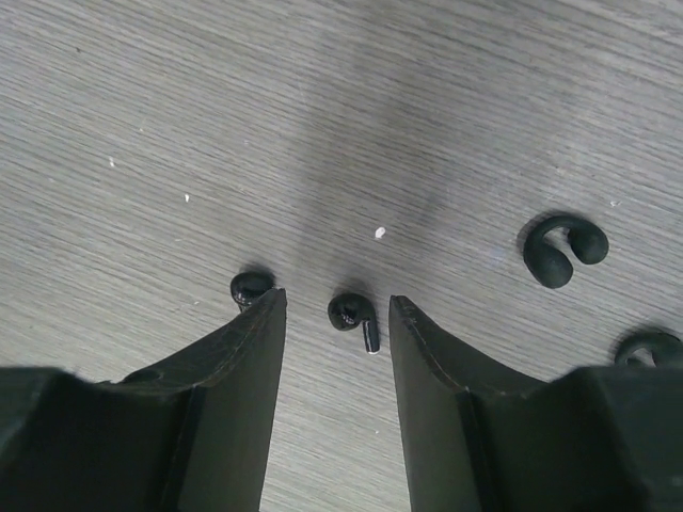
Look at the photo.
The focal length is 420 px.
Q1. Is pixel [251, 153] nearer the camera than pixel [344, 464], or is it the reverse?
A1. pixel [251, 153]

Q2. What's the distance to pixel [217, 24] from the camera position?
A2. ~143 millimeters

Q3. Is pixel [171, 38] in front of pixel [85, 312], as seen from the camera?
A3. yes

Q4. Could you estimate how far pixel [407, 380] is from the camera?
A4. ~107 millimeters

Q5. distance camera pixel [331, 361]
A5. ~190 millimeters

Q6. Not the pixel distance, the real one: how far is pixel [331, 361] from pixel [407, 380]?
A6. ~88 millimeters

